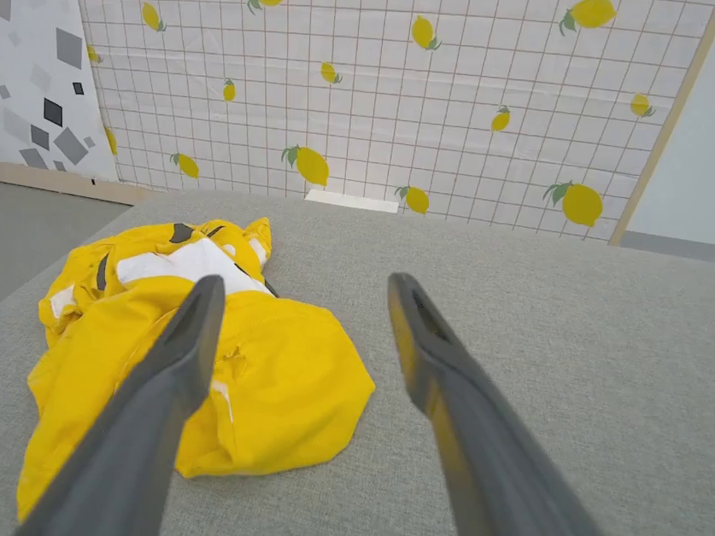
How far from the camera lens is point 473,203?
3.255ft

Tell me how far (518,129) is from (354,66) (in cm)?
35.6

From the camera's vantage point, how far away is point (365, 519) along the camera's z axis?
8.19 inches

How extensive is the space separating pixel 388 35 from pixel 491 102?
24.5 cm

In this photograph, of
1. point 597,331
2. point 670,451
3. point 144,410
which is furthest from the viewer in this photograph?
point 597,331

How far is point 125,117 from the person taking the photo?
994 millimetres

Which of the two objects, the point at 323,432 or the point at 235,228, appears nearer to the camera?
the point at 323,432

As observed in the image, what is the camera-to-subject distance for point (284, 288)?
33.9 cm

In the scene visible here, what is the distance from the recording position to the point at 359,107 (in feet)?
2.973

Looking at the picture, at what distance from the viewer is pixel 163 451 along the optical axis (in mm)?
67

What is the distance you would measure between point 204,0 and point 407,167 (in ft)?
1.858

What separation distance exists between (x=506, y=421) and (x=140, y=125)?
1.164 m

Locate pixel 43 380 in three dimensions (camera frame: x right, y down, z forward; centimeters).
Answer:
(-18.6, 6.8, 22.2)

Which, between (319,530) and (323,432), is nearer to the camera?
(319,530)

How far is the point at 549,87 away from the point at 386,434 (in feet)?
2.683

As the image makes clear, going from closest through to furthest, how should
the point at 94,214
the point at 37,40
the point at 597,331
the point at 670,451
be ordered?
the point at 670,451
the point at 597,331
the point at 37,40
the point at 94,214

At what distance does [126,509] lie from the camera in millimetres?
54

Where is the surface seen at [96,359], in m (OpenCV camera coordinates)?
(-0.145, 0.052, 0.215)

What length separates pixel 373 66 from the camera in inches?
33.75

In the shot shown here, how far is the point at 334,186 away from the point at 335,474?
0.856m

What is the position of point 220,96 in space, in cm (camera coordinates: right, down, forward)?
(-31.8, -40.4, 93.1)

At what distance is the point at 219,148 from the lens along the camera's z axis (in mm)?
1004

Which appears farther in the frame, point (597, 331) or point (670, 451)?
point (597, 331)
